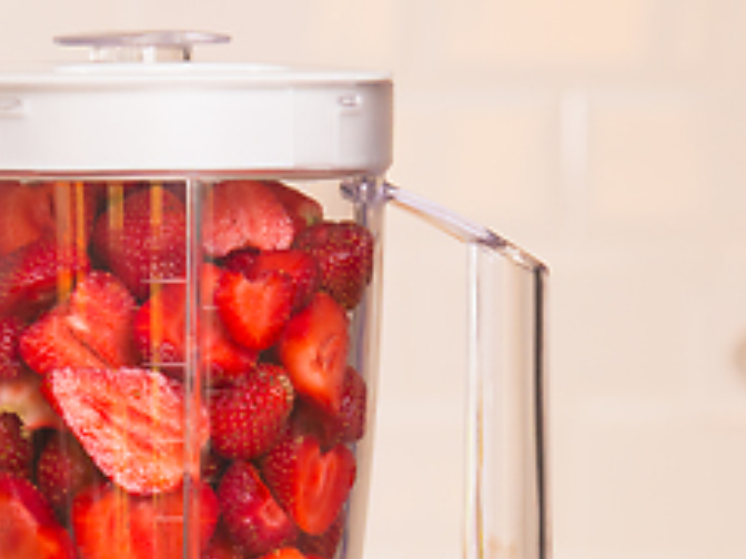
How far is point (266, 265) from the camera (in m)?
1.156
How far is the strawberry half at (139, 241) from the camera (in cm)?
114.2
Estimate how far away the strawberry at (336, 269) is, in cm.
117.7
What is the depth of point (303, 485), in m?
1.167
